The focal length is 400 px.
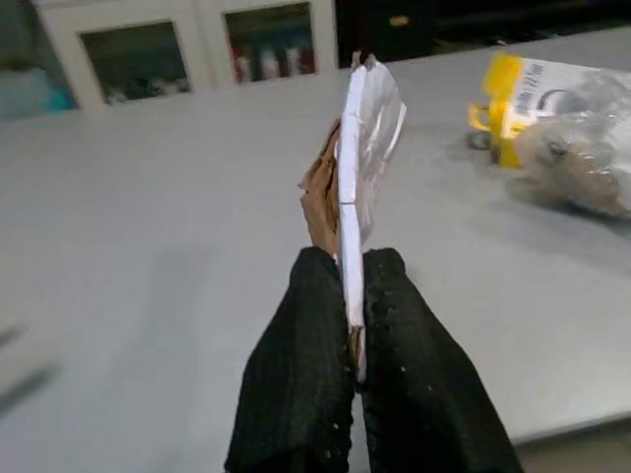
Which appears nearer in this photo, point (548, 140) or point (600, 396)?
point (600, 396)

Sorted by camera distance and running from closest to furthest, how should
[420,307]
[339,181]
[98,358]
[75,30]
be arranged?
[420,307]
[339,181]
[98,358]
[75,30]

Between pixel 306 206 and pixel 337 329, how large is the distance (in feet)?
0.148

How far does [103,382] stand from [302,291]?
0.168 metres

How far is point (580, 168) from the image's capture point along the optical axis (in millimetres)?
244

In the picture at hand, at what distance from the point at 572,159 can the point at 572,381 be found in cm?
14.0

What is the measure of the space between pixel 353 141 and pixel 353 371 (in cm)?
5.4

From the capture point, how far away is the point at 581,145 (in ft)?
0.793

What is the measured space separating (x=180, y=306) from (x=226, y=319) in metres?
0.032

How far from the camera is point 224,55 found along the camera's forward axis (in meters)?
1.075

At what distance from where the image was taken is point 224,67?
42.91 inches

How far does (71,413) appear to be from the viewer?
0.182 metres

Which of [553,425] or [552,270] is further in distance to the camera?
[552,270]

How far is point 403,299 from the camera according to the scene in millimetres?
72

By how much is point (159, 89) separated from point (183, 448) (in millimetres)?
1159

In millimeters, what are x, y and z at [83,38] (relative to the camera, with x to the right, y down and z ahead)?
(-584, -501, 1009)

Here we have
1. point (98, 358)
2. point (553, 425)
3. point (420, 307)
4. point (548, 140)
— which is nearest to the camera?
point (420, 307)

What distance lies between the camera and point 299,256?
90 mm

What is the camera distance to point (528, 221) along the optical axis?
0.897 ft

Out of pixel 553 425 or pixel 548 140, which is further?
pixel 548 140

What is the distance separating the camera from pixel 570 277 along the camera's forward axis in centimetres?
22.4

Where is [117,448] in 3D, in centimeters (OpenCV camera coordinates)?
(-8.1, 8.7, 16.6)

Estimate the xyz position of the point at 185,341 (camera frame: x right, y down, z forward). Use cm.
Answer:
(-6.8, 5.5, 21.2)
